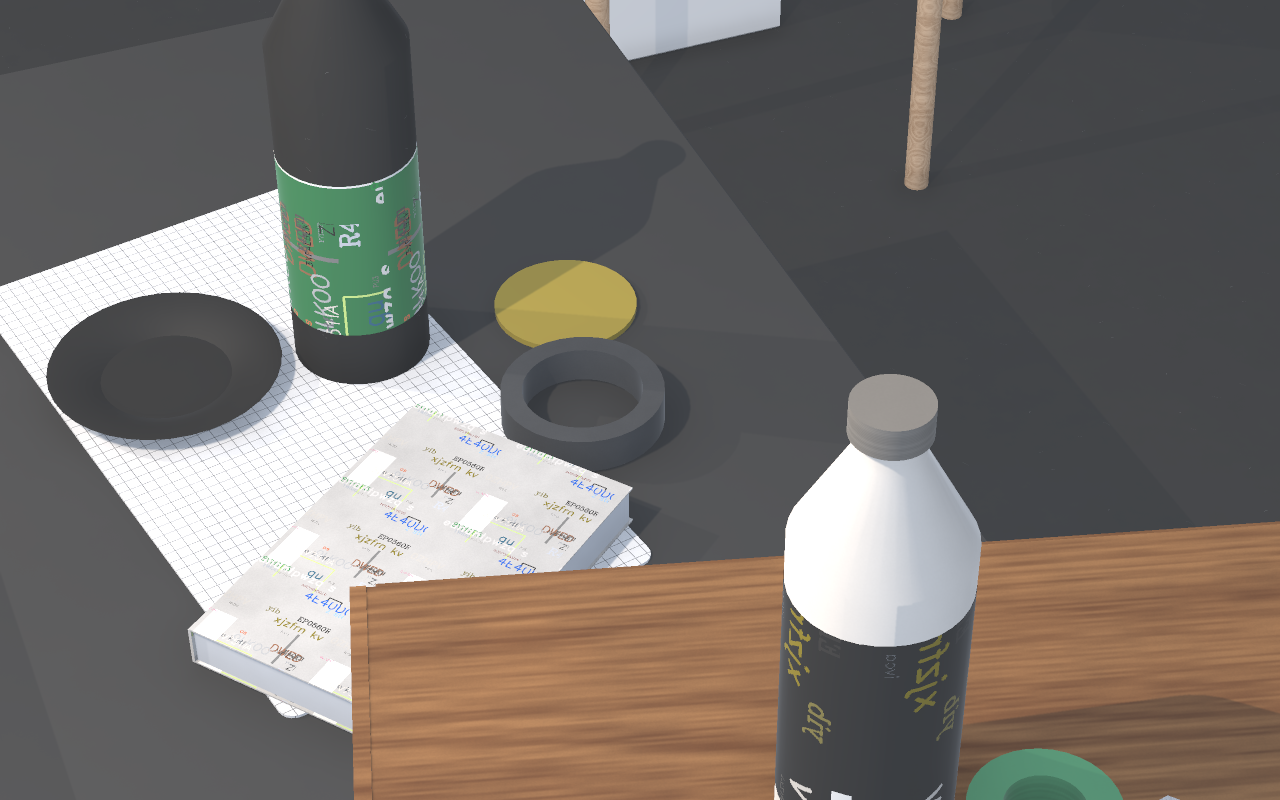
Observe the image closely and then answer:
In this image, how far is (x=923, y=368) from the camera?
2921 millimetres

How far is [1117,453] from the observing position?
2813 millimetres

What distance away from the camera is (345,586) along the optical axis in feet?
5.109

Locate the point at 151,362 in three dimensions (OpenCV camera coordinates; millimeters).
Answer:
(-315, -24, 1750)

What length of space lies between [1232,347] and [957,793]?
1.987 m

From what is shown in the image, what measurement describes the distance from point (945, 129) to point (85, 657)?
190.8 cm

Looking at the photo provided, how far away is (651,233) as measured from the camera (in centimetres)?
186.5

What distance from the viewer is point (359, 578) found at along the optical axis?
156.2 centimetres

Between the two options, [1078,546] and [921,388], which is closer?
[921,388]

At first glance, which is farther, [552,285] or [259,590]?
[552,285]

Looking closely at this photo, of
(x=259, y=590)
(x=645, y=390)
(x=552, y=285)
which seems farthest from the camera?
(x=552, y=285)

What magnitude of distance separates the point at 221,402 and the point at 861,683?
84.4 cm

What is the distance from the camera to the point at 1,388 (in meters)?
1.739

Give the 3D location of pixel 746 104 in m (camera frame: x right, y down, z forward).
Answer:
(0.130, -0.361, 3.312)

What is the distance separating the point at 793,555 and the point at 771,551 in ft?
2.244

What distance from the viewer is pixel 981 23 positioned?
11.325ft

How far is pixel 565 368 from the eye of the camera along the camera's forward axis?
1.733 metres
